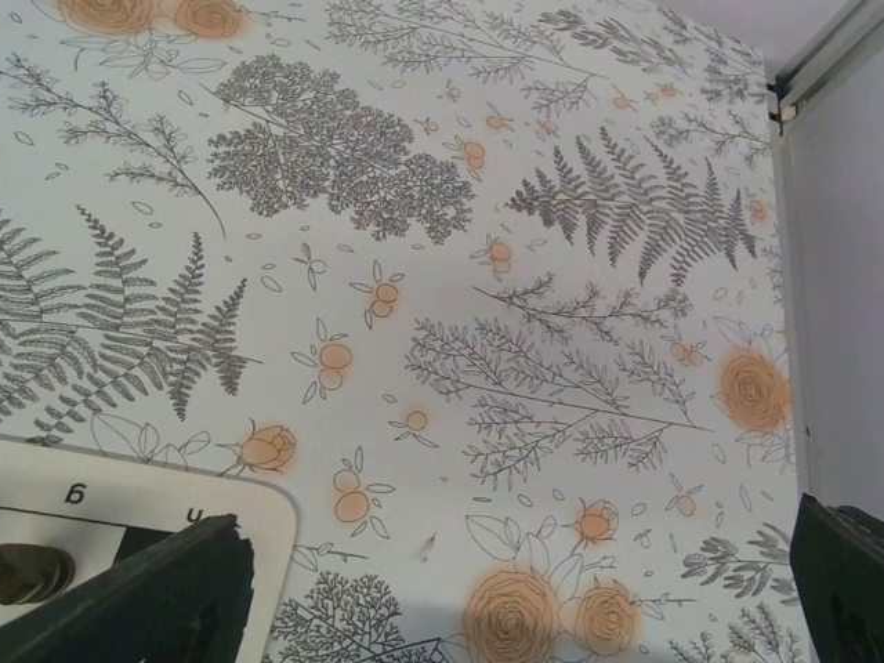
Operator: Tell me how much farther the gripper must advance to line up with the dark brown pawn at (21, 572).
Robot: It's 4.3 centimetres.
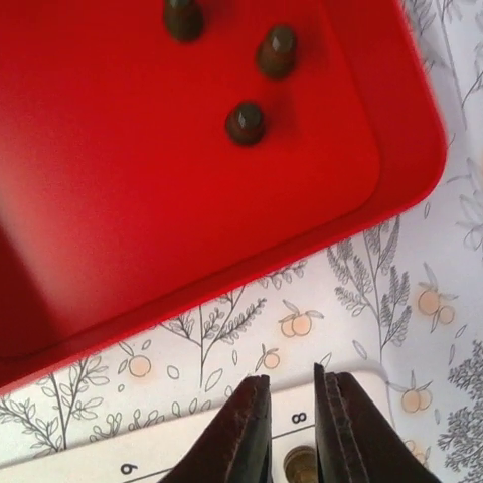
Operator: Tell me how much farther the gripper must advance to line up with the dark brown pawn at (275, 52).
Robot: It's 10.3 centimetres.
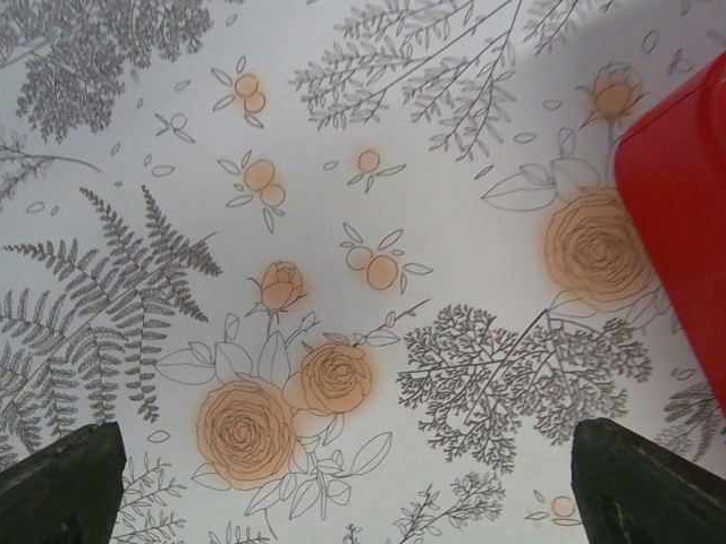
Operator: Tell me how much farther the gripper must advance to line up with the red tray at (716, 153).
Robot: It's 4.8 centimetres.
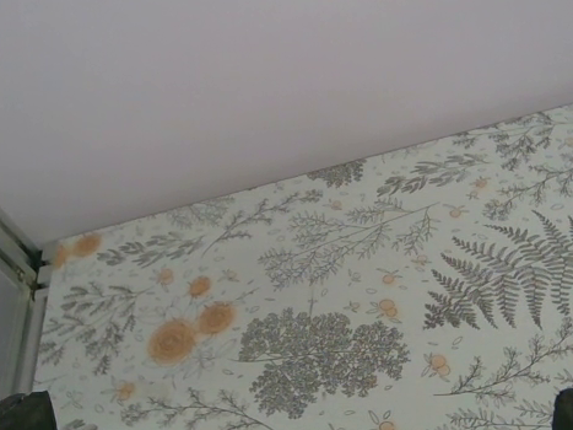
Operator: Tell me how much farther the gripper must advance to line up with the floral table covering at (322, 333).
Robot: It's 27.0 centimetres.
